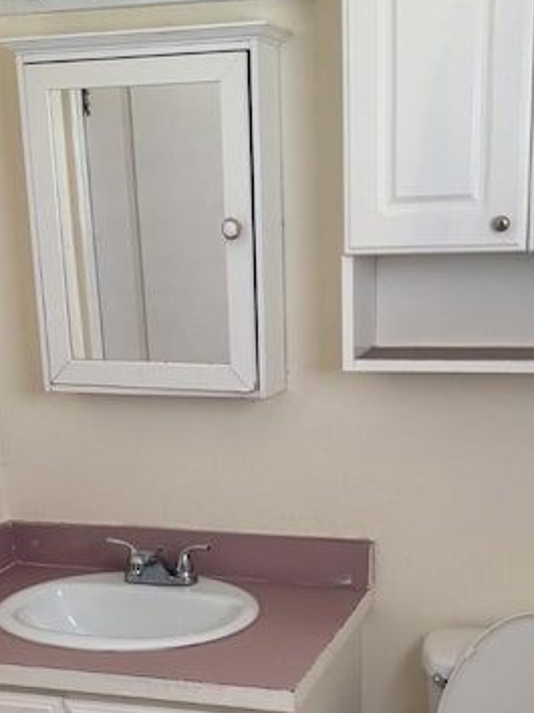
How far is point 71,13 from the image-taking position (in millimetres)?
2288

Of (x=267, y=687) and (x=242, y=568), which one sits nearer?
(x=267, y=687)

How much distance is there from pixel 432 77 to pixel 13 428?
3.64ft

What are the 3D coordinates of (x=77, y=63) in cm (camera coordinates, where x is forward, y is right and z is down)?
(214, -33, -50)

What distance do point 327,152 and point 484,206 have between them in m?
0.38

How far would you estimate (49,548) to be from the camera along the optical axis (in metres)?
2.43

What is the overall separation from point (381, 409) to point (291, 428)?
184 millimetres

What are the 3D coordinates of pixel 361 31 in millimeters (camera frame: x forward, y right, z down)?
(1935, 150, -504)

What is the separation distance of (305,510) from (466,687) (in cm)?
50

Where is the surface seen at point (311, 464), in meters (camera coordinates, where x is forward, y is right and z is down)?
(2.25, 0.09, 0.21)

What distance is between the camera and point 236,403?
7.47 ft

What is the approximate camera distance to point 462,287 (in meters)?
2.14

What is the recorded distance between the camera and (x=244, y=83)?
2060 millimetres

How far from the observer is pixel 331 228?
2191 mm

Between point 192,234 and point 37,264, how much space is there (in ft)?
1.00

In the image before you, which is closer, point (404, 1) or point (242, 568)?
point (404, 1)

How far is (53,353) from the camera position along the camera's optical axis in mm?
2223

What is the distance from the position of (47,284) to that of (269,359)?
440 mm

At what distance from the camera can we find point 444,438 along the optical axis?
216cm

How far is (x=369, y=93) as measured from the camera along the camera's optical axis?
1.95m

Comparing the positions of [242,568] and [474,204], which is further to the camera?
[242,568]
